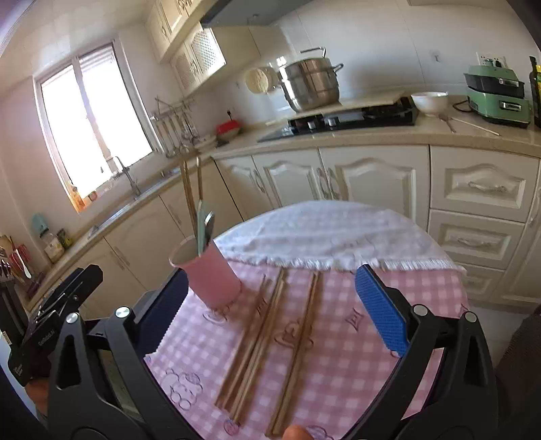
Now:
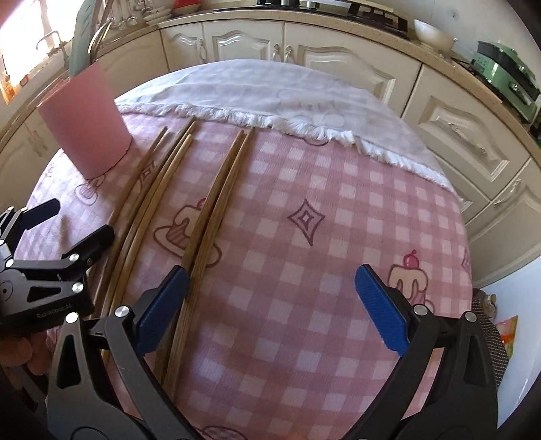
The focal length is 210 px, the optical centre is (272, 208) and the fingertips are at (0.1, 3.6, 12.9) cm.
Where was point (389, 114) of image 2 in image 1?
[405, 226]
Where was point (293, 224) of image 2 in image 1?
[348, 322]
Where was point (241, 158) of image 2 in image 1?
[316, 292]
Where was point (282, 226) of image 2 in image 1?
[342, 325]
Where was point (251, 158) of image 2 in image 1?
[322, 291]
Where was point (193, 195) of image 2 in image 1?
[293, 316]
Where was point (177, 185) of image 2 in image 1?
[283, 312]
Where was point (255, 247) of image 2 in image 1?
[329, 336]
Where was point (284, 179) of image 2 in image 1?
[341, 300]
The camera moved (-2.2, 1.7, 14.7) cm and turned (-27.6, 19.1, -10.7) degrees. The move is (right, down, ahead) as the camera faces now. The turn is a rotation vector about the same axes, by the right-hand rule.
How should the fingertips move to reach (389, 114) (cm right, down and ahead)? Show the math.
Same point in image 1: (405, 226)
Lens distortion: significant, but it mostly cancels in the depth
With the camera's turn undone = (405, 226) rotated by (27.6, -19.1, 10.7) degrees = (329, 142)
Shift in x = 329 − 389 = -60 px
Pixels from centre = 329 − 272 = 57 px
Depth = (focal length × move right − pixels from centre × move ahead) ÷ shift = (210 × (-2.2) − 57 × 14.7) ÷ (-60) = (-462 − 837.9) ÷ (-60) = -1299.9 ÷ (-60) = 21.7 cm
Right of the camera ≈ 14.8 cm
Down from the camera ≈ -12.0 cm
Offset = (right, down, depth) − fingertips = (14.8, -12.0, 21.7) − (0.1, 3.6, 12.9) = (14.7, -15.6, 8.8) cm
If I closed now, would that point be between the fingertips? no
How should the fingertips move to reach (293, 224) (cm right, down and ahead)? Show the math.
Same point in image 1: (348, 322)
Lens distortion: too large to triangulate
Depth ≈ 13.9 cm
Right of the camera = (x − centre x) × depth ÷ focal length = (293 − 272) × 13.9 ÷ 210 = 1.4 cm
Down from the camera = (y − centre y) × depth ÷ focal length = (224 − 208) × 13.9 ÷ 210 = 1.1 cm
Offset = (right, down, depth) − fingertips = (1.4, 1.1, 13.9) − (0.1, 3.6, 12.9) = (1.3, -2.5, 1.0) cm
If I closed now, would that point be between the fingertips? no
